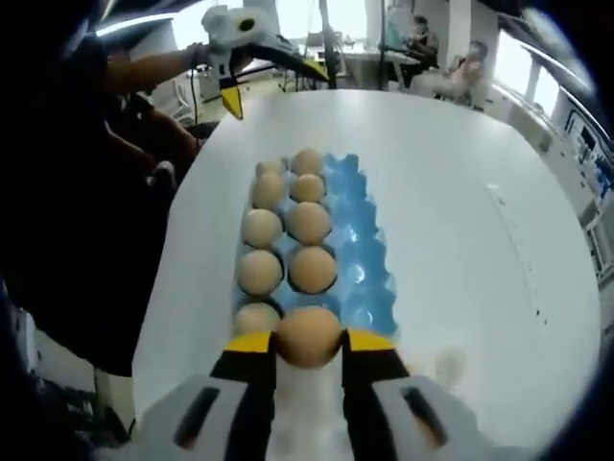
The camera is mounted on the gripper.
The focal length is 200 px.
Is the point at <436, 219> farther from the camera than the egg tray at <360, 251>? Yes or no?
Yes.
